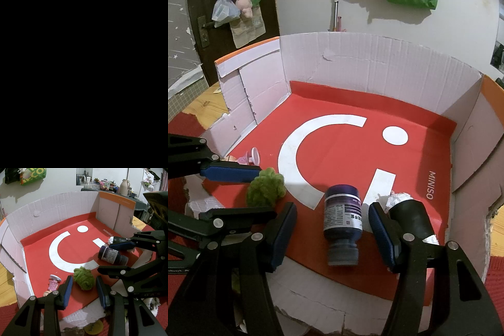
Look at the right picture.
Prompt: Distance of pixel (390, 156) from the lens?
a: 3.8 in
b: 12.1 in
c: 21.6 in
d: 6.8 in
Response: d: 6.8 in

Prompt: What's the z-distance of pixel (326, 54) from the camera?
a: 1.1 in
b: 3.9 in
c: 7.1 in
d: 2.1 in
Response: c: 7.1 in

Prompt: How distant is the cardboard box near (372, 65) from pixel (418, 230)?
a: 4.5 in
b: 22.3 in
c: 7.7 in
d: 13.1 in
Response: c: 7.7 in

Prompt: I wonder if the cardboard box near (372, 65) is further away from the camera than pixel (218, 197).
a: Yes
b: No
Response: a: Yes

